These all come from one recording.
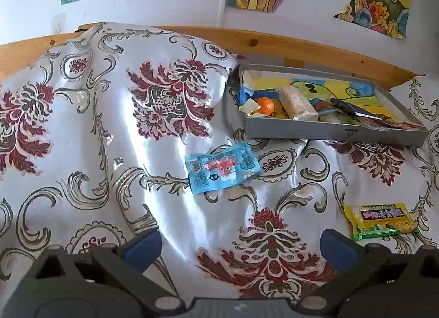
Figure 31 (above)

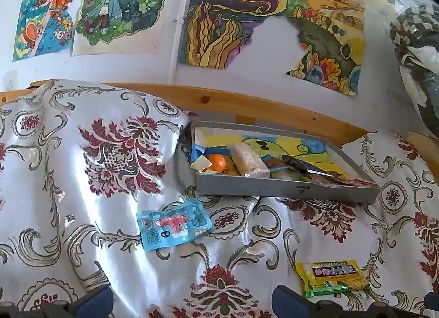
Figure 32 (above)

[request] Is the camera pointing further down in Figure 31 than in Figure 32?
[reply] yes
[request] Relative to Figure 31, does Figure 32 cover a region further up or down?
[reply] up
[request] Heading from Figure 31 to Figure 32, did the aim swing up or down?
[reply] up
